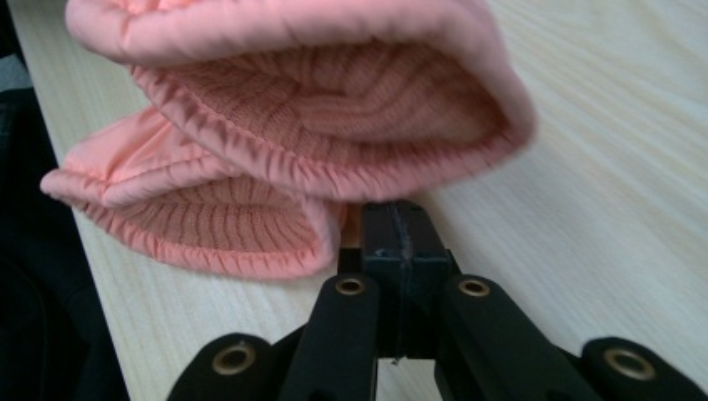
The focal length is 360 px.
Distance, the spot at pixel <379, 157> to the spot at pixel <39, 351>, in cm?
26 centimetres
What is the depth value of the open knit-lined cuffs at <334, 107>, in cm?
8 centimetres
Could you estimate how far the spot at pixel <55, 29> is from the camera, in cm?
22 centimetres
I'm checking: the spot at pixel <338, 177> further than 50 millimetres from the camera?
Yes
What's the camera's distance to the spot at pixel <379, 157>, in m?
0.09 metres
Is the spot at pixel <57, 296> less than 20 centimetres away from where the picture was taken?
No
